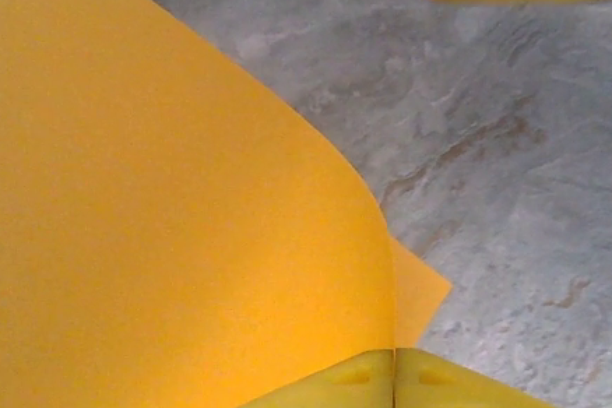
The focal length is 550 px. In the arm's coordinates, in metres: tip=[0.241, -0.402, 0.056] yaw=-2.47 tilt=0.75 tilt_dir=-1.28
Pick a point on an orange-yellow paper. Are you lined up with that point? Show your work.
Orange-yellow paper: at (157, 250)
Going straight down, the gripper lands at: (340, 362)
Offset right in the image ≈ -0.041 m
Offset up in the image ≈ 0.024 m
Image right, in the arm's axes = (cos(yaw), sin(yaw)) = (cos(-2.47), sin(-2.47)) = (-0.783, -0.622)
Image up, in the arm's axes = (-sin(yaw), cos(yaw)) = (0.622, -0.783)
Move = offset right × image right + offset up × image up = -0.041 × (-0.783, -0.622) + 0.024 × (0.622, -0.783) = (0.047, 0.007) m
New position = tip + move = (0.241, -0.402) + (0.047, 0.007) = (0.288, -0.395) m
Length of the move = √(0.047² + 0.007²) = 0.048 m
Lined up (within 0.02 m)? 0.048 ≥ 0.02, so no
